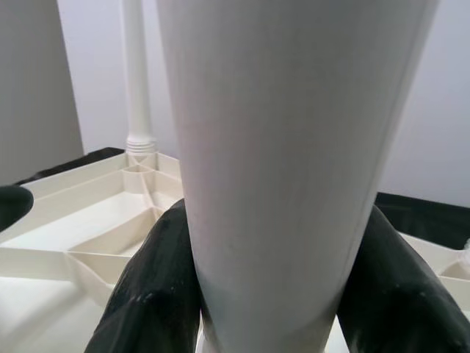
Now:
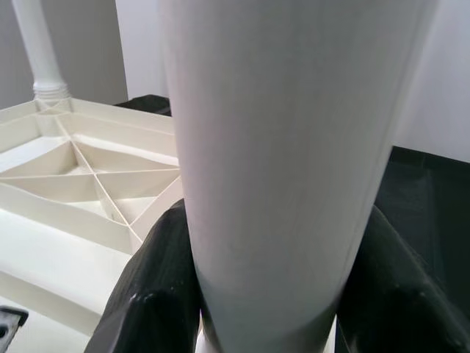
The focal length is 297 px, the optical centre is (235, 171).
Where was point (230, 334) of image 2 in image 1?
moved
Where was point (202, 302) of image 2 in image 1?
on the gripper
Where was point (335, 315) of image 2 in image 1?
on the gripper
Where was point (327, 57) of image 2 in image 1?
out of view
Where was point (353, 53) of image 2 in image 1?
out of view
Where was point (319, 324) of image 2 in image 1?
on the gripper
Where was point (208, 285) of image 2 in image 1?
on the gripper
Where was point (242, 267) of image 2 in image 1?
moved
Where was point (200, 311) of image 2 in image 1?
on the gripper
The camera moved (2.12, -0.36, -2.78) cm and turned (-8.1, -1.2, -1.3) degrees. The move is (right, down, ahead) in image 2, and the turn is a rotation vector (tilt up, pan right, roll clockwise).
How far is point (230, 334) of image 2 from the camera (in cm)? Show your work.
Same point in image 1: it moved, so can't triangulate
Estimated depth ~ 6.5 cm
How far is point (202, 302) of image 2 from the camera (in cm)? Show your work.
Same point in image 1: it moves with the camera, so can't triangulate
Estimated depth ~ 6.6 cm
